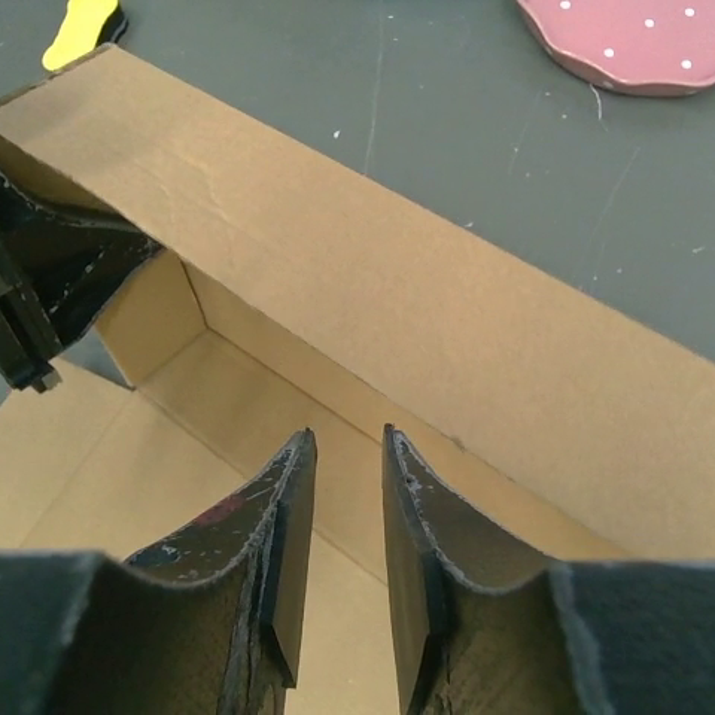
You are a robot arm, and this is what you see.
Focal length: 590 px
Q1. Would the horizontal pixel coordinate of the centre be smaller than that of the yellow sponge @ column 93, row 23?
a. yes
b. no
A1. b

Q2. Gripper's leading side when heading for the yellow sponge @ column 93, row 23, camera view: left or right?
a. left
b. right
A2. a

